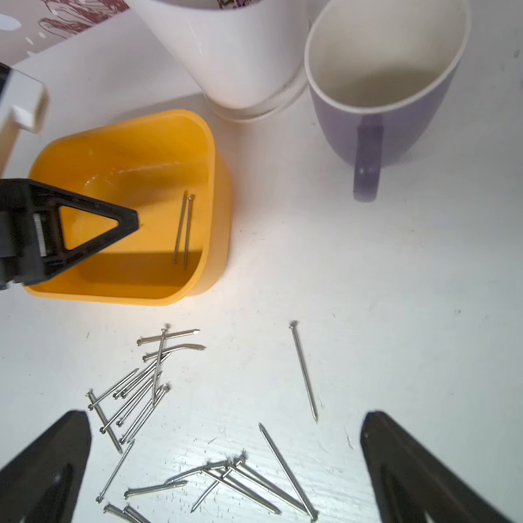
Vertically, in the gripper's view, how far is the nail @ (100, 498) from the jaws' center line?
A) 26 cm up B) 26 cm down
B)

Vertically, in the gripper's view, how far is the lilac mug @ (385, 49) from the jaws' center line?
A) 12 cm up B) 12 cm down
A)

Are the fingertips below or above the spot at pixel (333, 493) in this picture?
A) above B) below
A)

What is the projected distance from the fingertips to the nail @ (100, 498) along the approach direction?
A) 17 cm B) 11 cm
B)

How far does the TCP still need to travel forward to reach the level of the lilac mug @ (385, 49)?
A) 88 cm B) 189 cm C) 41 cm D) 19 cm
D)

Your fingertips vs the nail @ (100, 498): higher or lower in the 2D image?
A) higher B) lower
A)

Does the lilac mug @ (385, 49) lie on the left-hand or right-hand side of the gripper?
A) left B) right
B)

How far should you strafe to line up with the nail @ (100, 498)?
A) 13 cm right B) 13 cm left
B)

